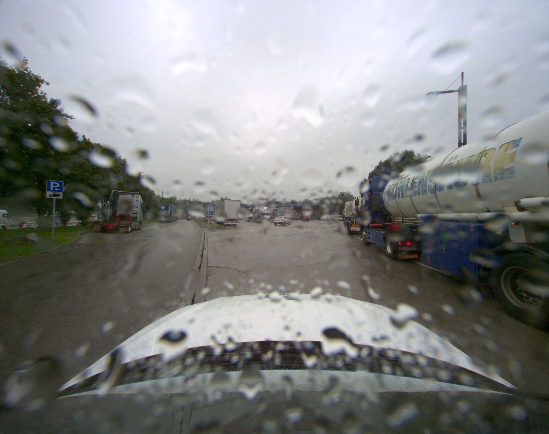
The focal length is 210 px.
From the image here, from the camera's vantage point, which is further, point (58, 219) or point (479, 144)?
point (58, 219)

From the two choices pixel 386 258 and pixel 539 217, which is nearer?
pixel 539 217

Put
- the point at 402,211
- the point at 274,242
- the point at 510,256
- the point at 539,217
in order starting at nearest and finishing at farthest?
the point at 539,217
the point at 510,256
the point at 402,211
the point at 274,242

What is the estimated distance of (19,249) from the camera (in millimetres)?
8105

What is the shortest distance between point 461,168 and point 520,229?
1608 mm

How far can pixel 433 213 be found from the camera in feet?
17.7

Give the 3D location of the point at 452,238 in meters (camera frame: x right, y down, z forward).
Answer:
(3.78, 0.49, 4.45)

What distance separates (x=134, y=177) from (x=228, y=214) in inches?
614

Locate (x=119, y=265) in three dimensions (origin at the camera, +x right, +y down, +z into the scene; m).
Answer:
(-4.96, 1.52, 6.41)

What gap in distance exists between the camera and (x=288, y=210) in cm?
5542

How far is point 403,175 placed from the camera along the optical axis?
722 cm

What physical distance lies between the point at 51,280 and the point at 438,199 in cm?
954

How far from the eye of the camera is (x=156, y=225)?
44573 mm

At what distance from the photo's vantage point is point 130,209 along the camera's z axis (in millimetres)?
21025

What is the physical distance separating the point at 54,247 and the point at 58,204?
12.7 meters

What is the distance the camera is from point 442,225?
189 inches

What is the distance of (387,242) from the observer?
7.20 m

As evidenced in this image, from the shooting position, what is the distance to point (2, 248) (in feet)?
25.8

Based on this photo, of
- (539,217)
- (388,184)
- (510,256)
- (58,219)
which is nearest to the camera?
(539,217)

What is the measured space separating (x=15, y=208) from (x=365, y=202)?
17.5 m

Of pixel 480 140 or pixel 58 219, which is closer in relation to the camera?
pixel 480 140

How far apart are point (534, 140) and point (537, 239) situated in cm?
151

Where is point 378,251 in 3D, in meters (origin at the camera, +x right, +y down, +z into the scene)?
(4.29, 1.53, 8.81)
